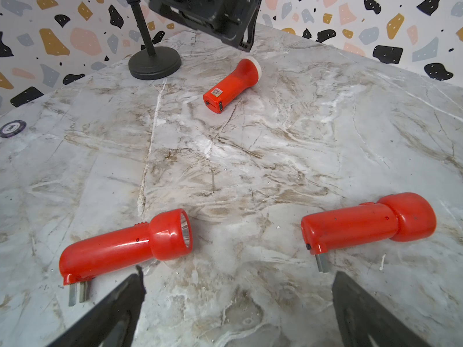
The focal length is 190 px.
For the fingertips to be even with the red flashlight at (244, 77), the arm must advance 324 millimetres.
The arm's lateral step to align the jaws with the red flashlight at (244, 77) is 10 millimetres right.
The up/down move of the end effector in its own frame that lines it up with the red flashlight at (244, 77) is 74 millimetres up.
